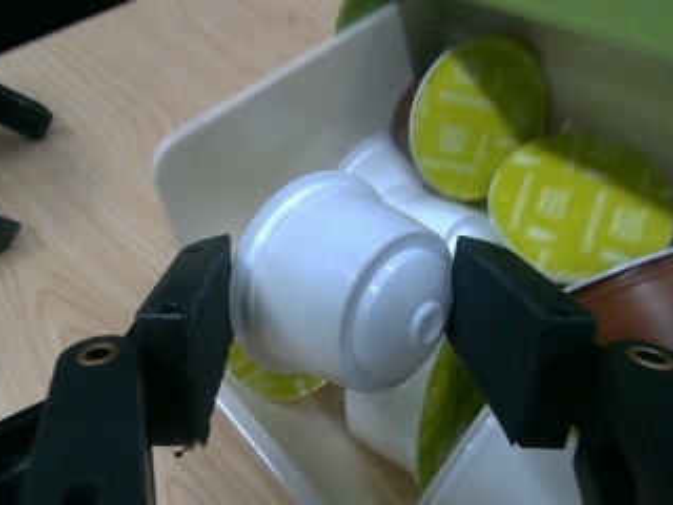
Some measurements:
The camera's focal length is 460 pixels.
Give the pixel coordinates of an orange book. There isn't an orange book in this view.
Point to a white coffee capsule, then give the depth in m. 339,278, 0.084 metres
What distance separates the point at 358,413 from the camera? The point at 358,413 has a depth from the camera of 0.146 metres.
Tell me the distance from the viewpoint to the brown capsule at 661,299. The brown capsule at 661,299 lies at roughly 0.110 metres from the camera.
